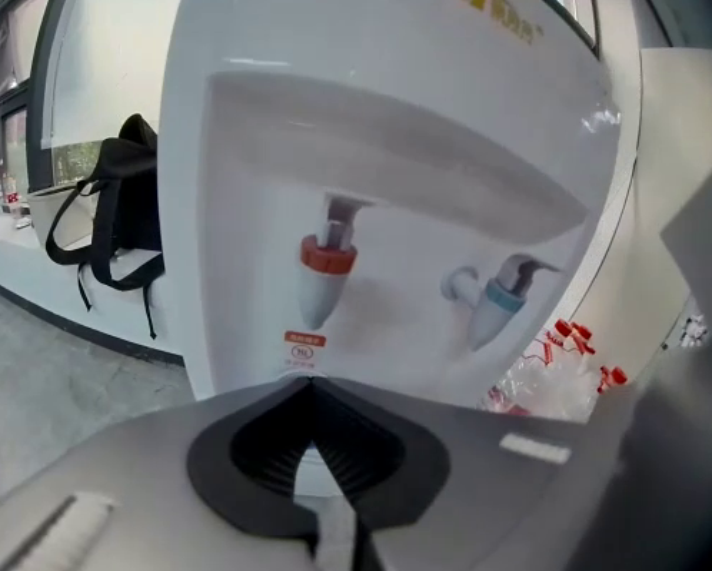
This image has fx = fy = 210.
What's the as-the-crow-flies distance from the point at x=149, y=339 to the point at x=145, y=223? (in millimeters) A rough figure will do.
380
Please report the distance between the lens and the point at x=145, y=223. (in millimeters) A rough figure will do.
425
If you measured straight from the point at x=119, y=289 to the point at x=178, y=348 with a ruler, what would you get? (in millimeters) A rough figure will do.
270
